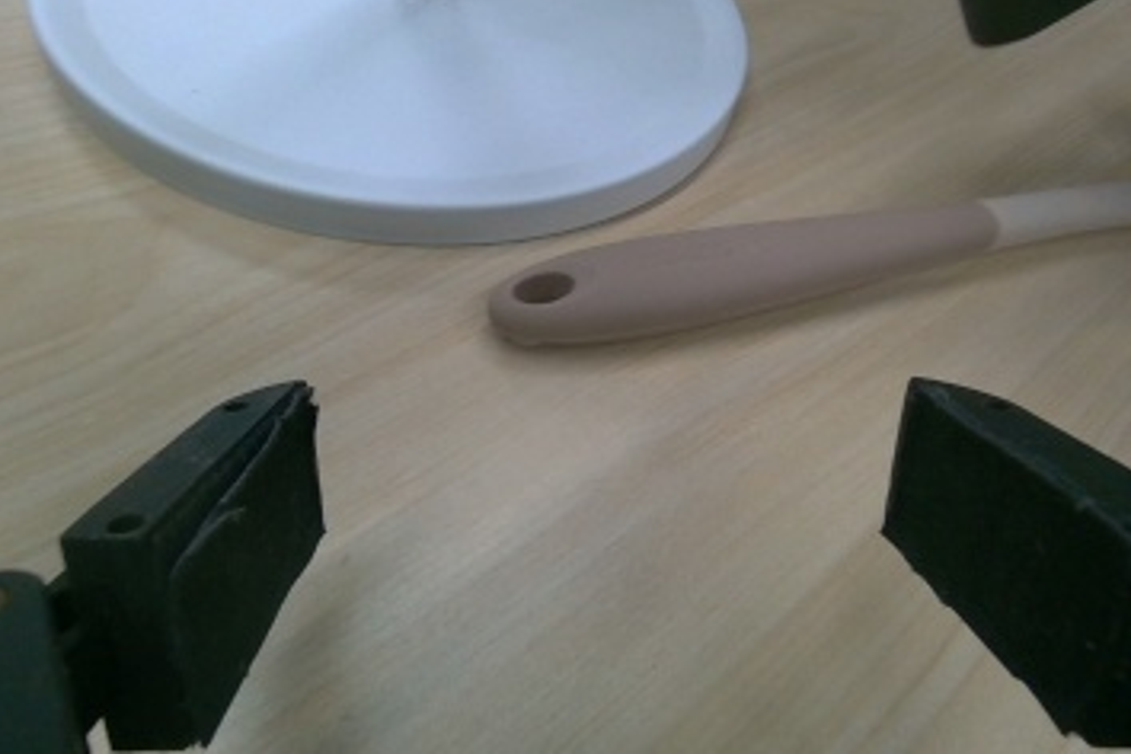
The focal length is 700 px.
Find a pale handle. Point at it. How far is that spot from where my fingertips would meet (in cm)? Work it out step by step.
Where the fingertips would meet: pixel (596, 417), depth ≈ 11.4 cm
Pale handle: pixel (646, 285), depth ≈ 15.0 cm
Ahead = object depth − fingertip depth = 15.0 − 11.4 = 3.6 cm
Right of the fingertips ≈ 1.4 cm
Down from the fingertips ≈ -2.6 cm
Distance = √(ahead² + right² + down²) = √(3.6² + 1.4² + (-2.6)²) = 4.7 cm
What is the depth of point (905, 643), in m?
0.129
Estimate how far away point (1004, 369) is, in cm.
17.3
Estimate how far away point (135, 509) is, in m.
0.062
